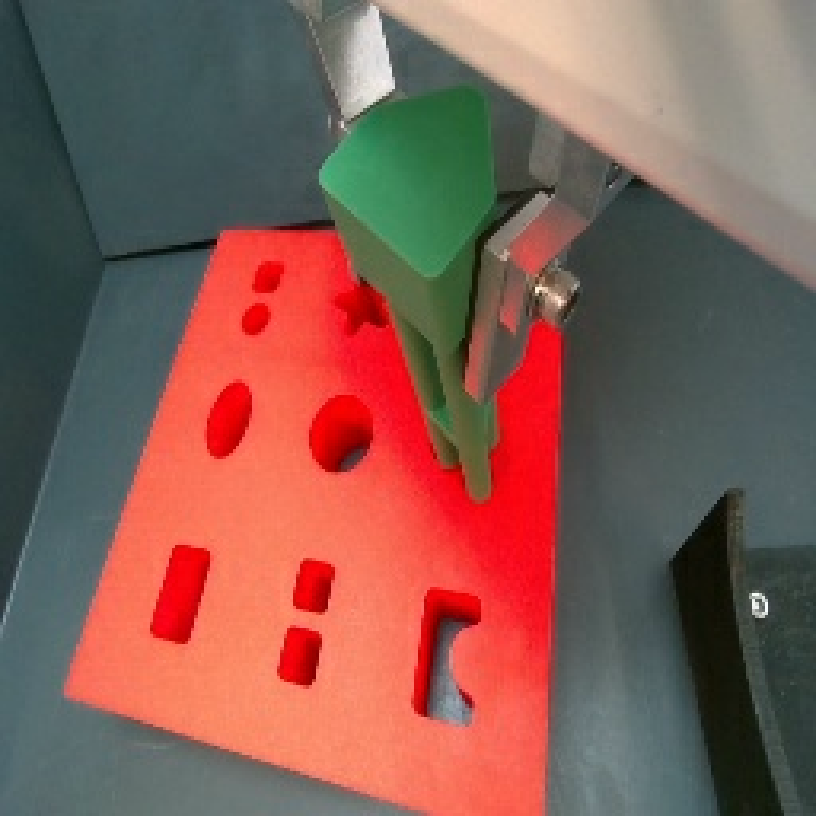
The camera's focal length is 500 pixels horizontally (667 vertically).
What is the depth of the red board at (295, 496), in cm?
26.7
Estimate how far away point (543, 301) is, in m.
0.108
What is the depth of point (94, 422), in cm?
36.7
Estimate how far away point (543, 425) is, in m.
0.252
